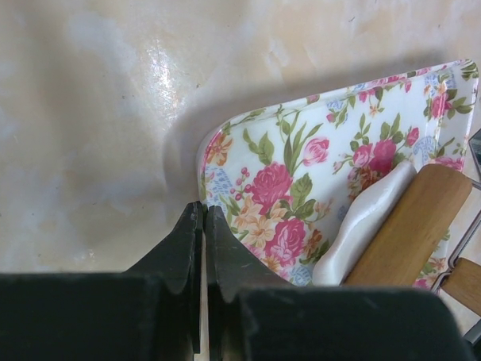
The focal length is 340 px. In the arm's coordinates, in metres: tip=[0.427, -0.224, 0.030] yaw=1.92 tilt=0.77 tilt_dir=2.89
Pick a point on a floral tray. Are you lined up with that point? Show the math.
Floral tray: at (294, 156)
Where the gripper would land, going straight down: (192, 207)
Error right in the picture: about 0.059 m
Error up in the picture: about 0.019 m
Picture right, in the arm's axes = (cos(yaw), sin(yaw)) = (cos(1.92), sin(1.92)) = (-0.342, 0.940)
Picture up, in the arm's axes = (-sin(yaw), cos(yaw)) = (-0.940, -0.342)
Move = error right * picture right + error up * picture up = 0.059 * (-0.342, 0.940) + 0.019 * (-0.940, -0.342) = (-0.038, 0.049) m
Goal = tip + move = (0.427, -0.224) + (-0.038, 0.049) = (0.389, -0.175) m
Distance to move = sqrt((-0.038)^2 + 0.049^2) = 0.062 m
Lined up (within 0.02 m)? 0.062 >= 0.02, so no
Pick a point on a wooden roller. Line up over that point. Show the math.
Wooden roller: at (390, 263)
Where the gripper would land, going straight down: (192, 207)
Error right in the picture: about 0.113 m
Error up in the picture: about -0.046 m
Picture right, in the arm's axes = (cos(yaw), sin(yaw)) = (cos(1.92), sin(1.92)) = (-0.342, 0.940)
Picture up, in the arm's axes = (-sin(yaw), cos(yaw)) = (-0.940, -0.342)
Move = error right * picture right + error up * picture up = 0.113 * (-0.342, 0.940) + (-0.046) * (-0.940, -0.342) = (0.005, 0.122) m
Goal = tip + move = (0.427, -0.224) + (0.005, 0.122) = (0.432, -0.102) m
Distance to move = sqrt(0.005^2 + 0.122^2) = 0.122 m
Lined up before the move (within 0.02 m)? 0.122 >= 0.02, so no
